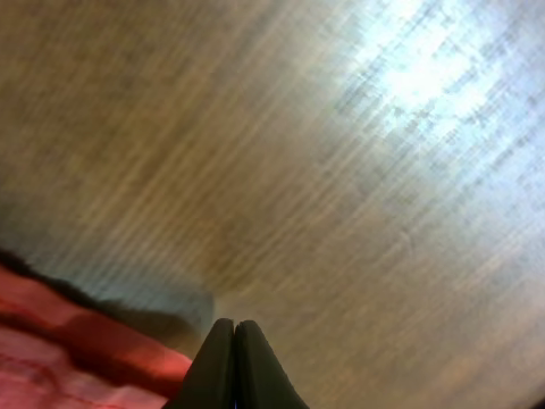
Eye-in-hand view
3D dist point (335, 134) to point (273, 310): 54 millimetres
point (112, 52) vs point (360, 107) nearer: point (112, 52)
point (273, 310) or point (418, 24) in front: point (418, 24)
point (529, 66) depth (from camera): 96 millimetres
